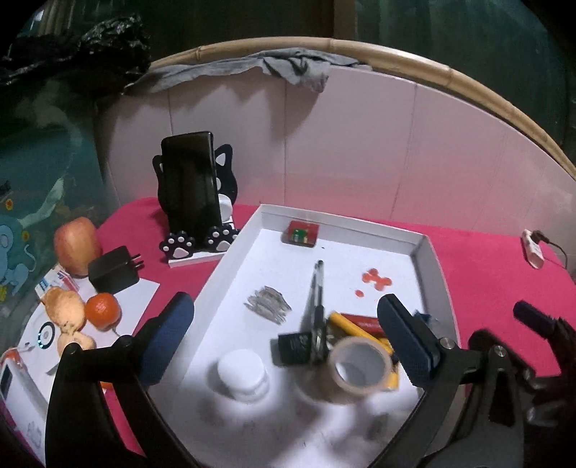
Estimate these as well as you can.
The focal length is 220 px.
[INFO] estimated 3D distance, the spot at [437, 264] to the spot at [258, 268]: 229 millimeters
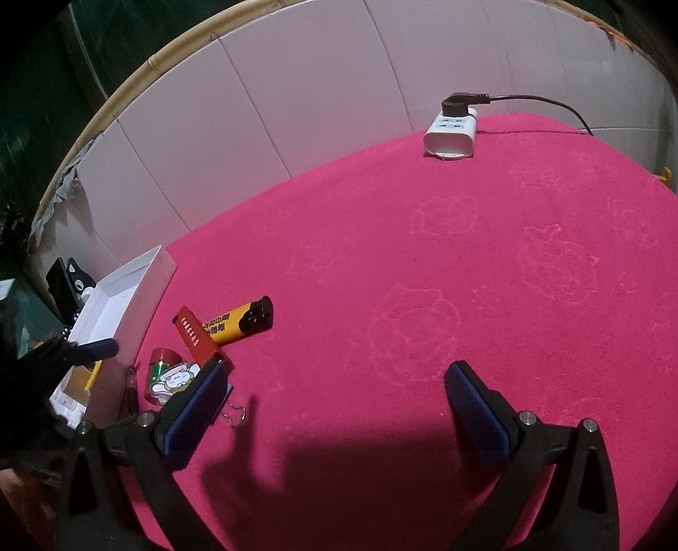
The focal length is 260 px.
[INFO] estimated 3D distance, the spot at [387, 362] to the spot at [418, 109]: 351 millimeters
